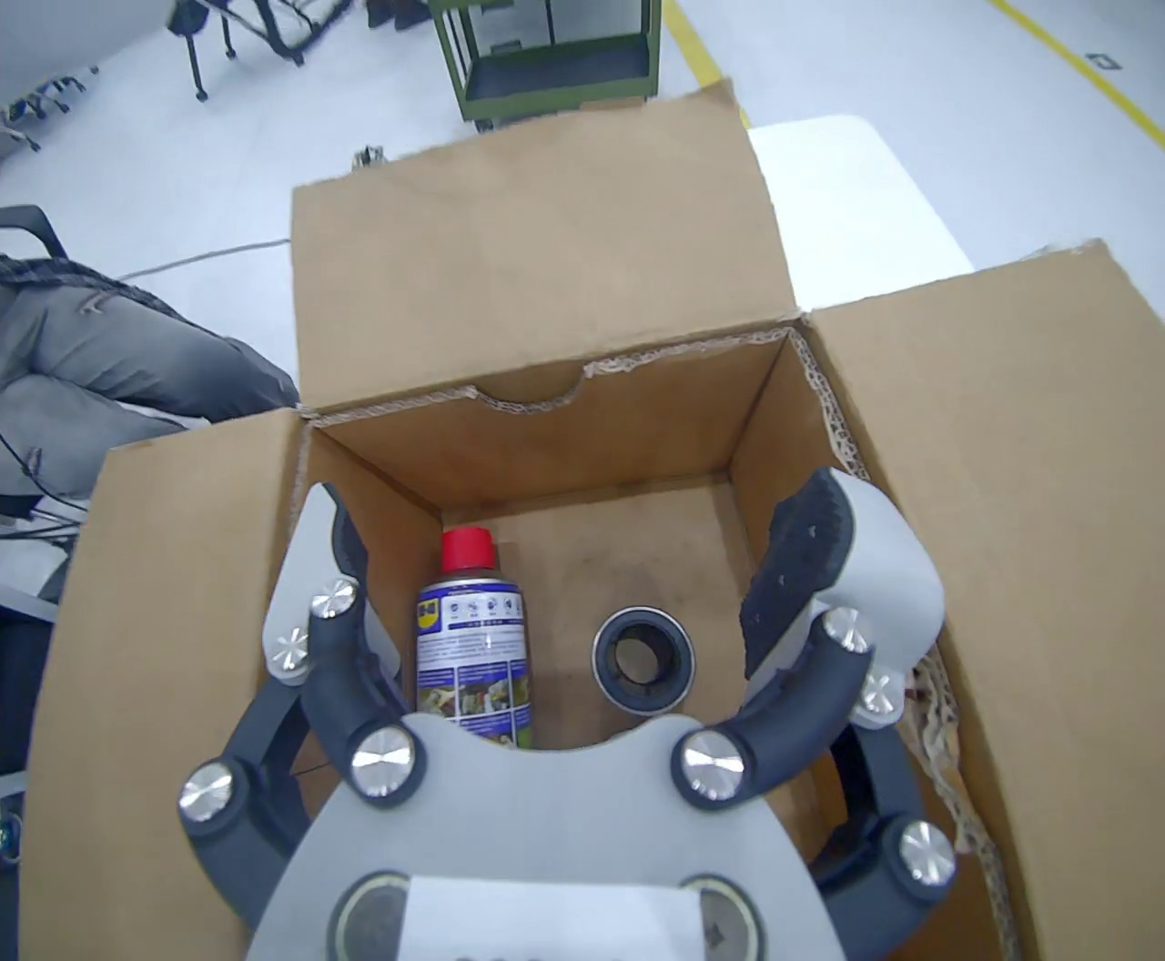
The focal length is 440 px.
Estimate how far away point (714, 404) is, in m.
0.224
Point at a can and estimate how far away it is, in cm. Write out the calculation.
Pixel: (471, 615)
Endpoints: (417, 639), (526, 637)
Apparent size = √((526 - 417)² + (639 - 637)²) = 109 px
Real size ≈ 6.1 cm
Distance from the camera = focal length × real size / apparent size = 440 × 6.1 / 109 = 24.6 cm
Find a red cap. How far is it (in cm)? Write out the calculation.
Pixel: (467, 549)
Endpoints: (442, 550), (494, 550)
Apparent size = 494 - 442 = 52 px
Real size ≈ 3.2 cm
Distance from the camera = focal length × real size / apparent size = 440 × 3.2 / 52 = 27.1 cm
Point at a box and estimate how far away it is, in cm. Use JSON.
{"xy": [556, 338], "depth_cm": 18.8}
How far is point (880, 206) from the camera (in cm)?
37.4
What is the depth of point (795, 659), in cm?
7.1
